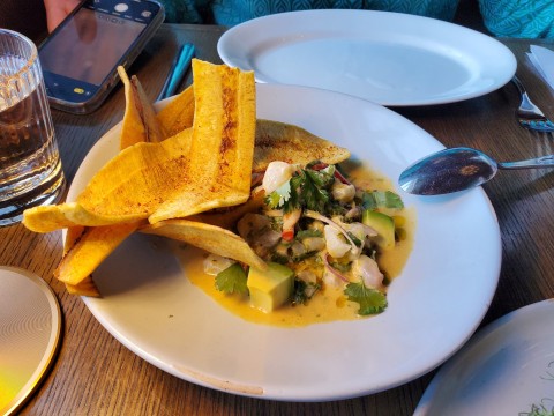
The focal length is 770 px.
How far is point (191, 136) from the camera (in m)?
0.506
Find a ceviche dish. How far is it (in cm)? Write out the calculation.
Pixel: (238, 208)
Opposite edges: (27, 212), (407, 253)
Span in the image = √((407 - 27)² + (253 - 212)²) = 382 px
Physical span ≈ 24.7 cm
Distance = focal length × physical span / span in the image = 770 × 24.7 / 382 = 49.8 cm
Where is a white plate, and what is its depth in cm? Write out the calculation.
Pixel: (322, 348)
Opposite edges: (107, 327), (499, 237)
Span in the image = √((499 - 107)² + (327 - 237)²) = 402 px
Physical span ≈ 23.4 cm
Distance = focal length × physical span / span in the image = 770 × 23.4 / 402 = 44.8 cm
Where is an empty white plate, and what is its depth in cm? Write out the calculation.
Pixel: (369, 54)
Opposite edges: (219, 41), (515, 68)
Span in the image = √((515 - 219)² + (68 - 41)²) = 297 px
Physical span ≈ 28.3 cm
Distance = focal length × physical span / span in the image = 770 × 28.3 / 297 = 73.4 cm
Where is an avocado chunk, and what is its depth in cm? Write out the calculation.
Pixel: (270, 287)
Opposite edges: (251, 304), (289, 268)
Span in the image = √((289 - 251)² + (304 - 268)²) = 52 px
Physical span ≈ 3.1 cm
Distance = focal length × physical span / span in the image = 770 × 3.1 / 52 = 45.9 cm
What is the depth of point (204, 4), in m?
0.891
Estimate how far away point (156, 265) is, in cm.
48.0
